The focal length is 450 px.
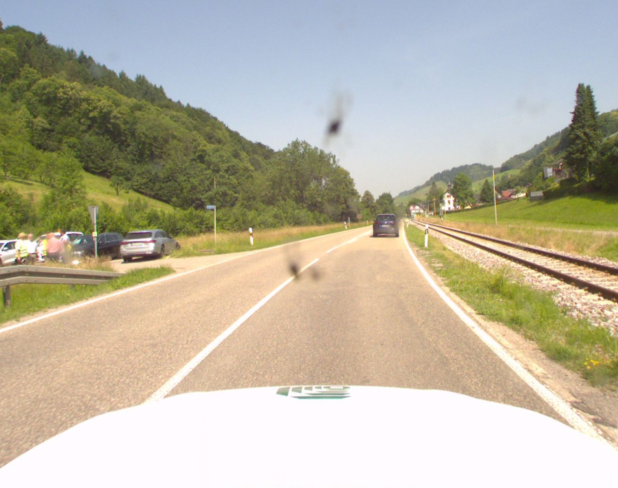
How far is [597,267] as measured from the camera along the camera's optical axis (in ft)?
41.1

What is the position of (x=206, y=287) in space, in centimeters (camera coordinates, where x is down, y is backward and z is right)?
(99, -1061, -242)

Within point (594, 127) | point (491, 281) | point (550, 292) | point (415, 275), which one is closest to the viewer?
point (550, 292)

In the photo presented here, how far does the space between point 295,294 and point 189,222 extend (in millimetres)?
45886

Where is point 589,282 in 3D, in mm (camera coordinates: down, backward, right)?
(871, -10612, 6489)

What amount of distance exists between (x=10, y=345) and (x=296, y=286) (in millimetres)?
5858

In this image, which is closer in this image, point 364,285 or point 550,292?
point 550,292

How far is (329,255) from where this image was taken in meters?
18.4

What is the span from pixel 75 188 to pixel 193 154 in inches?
921

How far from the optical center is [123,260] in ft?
69.1

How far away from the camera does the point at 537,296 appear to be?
7628 mm

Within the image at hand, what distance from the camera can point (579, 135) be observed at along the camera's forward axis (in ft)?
243

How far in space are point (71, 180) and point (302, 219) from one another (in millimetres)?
34640

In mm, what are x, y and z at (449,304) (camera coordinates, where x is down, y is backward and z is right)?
(1024, -8020, 2453)

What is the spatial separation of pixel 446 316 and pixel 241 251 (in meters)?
16.2

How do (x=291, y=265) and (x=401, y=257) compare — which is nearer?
(x=291, y=265)

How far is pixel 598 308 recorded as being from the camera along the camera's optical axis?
7532 millimetres

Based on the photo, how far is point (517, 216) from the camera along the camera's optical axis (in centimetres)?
7024

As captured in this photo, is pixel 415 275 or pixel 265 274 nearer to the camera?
pixel 415 275

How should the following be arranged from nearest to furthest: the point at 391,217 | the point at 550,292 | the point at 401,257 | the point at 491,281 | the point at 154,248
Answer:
the point at 550,292, the point at 491,281, the point at 401,257, the point at 154,248, the point at 391,217

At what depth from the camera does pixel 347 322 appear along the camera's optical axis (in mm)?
6896

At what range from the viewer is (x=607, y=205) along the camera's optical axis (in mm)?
56051

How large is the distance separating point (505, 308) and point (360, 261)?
8.38 m
